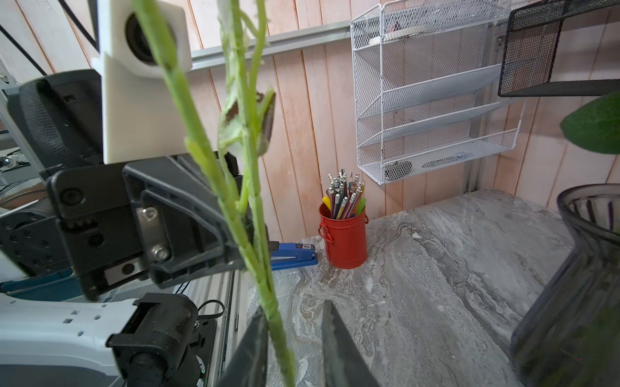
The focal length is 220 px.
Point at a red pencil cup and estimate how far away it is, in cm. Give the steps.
Location: (343, 233)
Edge pixels: (320, 235), (366, 237)
Size in the image = sqrt((366 - 320)^2 + (237 - 235)^2) = 46 px
Real size: about 9.3 cm
Depth = focal length * real size / size in the image = 220 * 9.3 / 46 = 44.5 cm
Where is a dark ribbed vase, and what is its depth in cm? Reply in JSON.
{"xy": [550, 350], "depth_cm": 21.3}
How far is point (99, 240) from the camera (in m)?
0.110
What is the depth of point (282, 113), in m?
0.521
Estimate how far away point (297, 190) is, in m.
0.595
